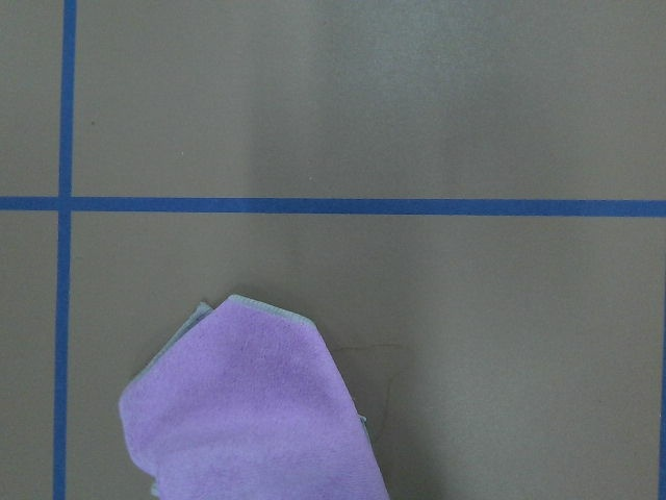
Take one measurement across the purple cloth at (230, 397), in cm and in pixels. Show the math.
Real size ≈ 14.8 cm
Edges: (121, 397), (351, 397)
Size in pixels = 351 - 121 = 230 px
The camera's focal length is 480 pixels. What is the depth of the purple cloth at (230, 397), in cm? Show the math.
Distance from the camera = focal length × real size / size in pixels = 480 × 14.8 / 230 = 30.9 cm
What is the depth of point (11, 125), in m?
0.354
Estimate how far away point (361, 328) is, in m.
0.316
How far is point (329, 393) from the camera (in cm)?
29.6
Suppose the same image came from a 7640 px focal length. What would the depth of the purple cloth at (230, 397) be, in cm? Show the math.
Distance from the camera = focal length × real size / size in pixels = 7640 × 14.8 / 230 = 491.6 cm
